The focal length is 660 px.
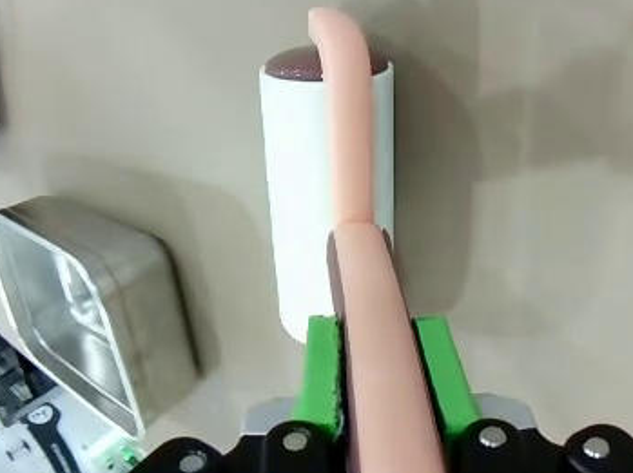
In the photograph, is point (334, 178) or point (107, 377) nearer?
point (334, 178)

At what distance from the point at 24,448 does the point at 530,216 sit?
31.66 inches

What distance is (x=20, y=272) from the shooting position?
1.532 ft

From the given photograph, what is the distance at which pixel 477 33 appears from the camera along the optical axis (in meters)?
0.197

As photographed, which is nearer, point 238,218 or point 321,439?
point 321,439

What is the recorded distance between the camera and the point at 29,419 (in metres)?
0.830

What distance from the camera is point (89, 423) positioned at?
0.855 meters

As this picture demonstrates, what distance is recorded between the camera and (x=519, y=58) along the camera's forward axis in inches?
7.49

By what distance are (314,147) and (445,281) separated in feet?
0.258

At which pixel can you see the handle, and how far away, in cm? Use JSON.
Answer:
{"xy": [379, 455], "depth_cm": 11.6}

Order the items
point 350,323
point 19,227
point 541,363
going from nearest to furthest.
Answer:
point 350,323, point 541,363, point 19,227

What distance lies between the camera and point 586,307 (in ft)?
0.685

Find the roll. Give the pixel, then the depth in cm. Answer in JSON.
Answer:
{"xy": [307, 191], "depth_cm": 21.3}

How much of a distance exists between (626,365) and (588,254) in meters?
0.043

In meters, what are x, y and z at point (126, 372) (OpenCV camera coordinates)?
(-0.104, 0.074, 0.345)

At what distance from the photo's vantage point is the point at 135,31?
12.60 inches

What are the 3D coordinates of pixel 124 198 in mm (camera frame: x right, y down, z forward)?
(-117, -22, 389)

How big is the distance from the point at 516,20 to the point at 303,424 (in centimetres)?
13.6

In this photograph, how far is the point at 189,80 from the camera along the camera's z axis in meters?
0.303
